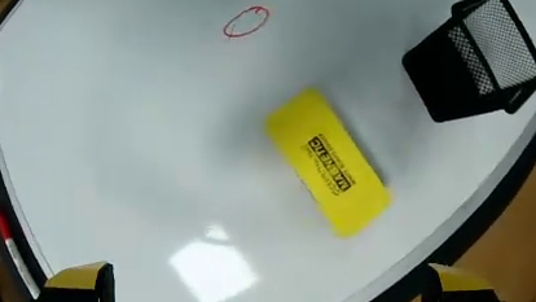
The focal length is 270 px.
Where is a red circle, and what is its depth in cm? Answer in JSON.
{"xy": [256, 14], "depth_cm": 22.9}
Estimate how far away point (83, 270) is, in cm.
7.4
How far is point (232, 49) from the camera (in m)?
0.23
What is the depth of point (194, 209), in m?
0.23
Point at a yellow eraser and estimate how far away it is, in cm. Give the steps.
Pixel: (306, 128)
Edges: (287, 102), (369, 222)
Size in the image = sqrt((369 - 287)^2 + (222 - 102)^2) = 145 px
Actual size: about 11.0 cm
Distance = focal length * actual size / size in the image = 270 * 11.0 / 145 = 20.5 cm
